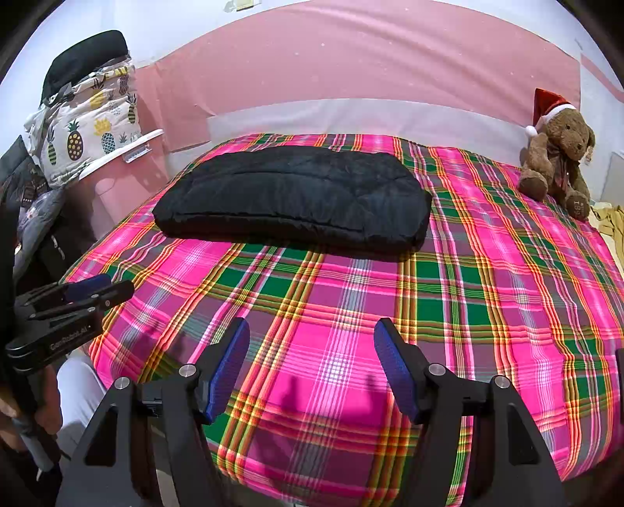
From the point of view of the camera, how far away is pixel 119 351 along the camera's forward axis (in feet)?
0.77

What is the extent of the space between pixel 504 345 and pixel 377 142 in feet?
2.53

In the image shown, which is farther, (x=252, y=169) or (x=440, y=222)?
(x=440, y=222)

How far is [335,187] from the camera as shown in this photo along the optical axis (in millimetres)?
340

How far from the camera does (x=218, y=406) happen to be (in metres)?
0.07

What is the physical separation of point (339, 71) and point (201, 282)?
0.86m

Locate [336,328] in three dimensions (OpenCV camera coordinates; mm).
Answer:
(30, 76, 266)

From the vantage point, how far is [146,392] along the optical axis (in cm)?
6.3

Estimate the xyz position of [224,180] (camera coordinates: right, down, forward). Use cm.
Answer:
(-14.7, -14.1, 38.1)

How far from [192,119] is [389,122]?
95.9 cm

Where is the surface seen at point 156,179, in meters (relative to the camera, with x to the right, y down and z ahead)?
(-0.606, -0.327, 0.772)

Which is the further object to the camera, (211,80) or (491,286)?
(211,80)

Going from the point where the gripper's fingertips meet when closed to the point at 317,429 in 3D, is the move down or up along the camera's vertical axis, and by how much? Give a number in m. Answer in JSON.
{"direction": "down", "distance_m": 0.116}

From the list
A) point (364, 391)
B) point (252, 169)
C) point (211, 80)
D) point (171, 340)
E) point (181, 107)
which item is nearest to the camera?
point (364, 391)

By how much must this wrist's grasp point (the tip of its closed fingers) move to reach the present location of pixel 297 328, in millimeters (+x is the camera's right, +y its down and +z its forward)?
(-15, 40, 140)

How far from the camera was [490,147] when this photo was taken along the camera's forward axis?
0.66 meters

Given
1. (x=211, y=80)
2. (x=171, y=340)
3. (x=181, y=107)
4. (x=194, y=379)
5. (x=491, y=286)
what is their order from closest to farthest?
1. (x=194, y=379)
2. (x=171, y=340)
3. (x=491, y=286)
4. (x=211, y=80)
5. (x=181, y=107)

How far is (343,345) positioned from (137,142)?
903mm

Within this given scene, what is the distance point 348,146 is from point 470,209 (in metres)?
0.47

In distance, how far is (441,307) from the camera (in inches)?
10.84

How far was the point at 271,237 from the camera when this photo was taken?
1.328ft

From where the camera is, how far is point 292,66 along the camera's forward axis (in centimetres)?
71.0

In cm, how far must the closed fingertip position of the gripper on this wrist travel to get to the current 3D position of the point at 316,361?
12.5

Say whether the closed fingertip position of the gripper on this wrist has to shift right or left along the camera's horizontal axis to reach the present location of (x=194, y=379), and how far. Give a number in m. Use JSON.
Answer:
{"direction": "left", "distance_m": 0.042}

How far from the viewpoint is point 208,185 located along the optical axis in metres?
0.39

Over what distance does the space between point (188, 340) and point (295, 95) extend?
94.3cm

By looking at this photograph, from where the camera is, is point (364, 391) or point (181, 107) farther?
point (181, 107)
